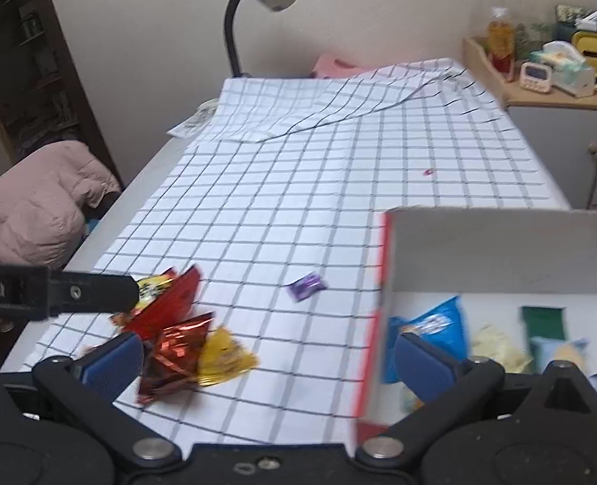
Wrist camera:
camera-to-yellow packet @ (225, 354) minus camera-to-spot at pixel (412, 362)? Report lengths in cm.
roughly 25.2 centimetres
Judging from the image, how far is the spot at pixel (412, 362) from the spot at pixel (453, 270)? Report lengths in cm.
roughly 30.4 centimetres
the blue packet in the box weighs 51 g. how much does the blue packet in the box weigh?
the blue packet weighs 51 g.
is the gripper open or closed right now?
the gripper is open.
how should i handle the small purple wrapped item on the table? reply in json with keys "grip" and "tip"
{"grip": "gentle pinch", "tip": "close the fingers slowly so the wrapper doesn't tear or slip away"}
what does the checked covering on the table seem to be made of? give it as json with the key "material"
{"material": "fabric"}
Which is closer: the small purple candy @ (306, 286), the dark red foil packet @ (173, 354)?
the dark red foil packet
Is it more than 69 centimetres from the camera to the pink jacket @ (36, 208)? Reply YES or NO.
YES
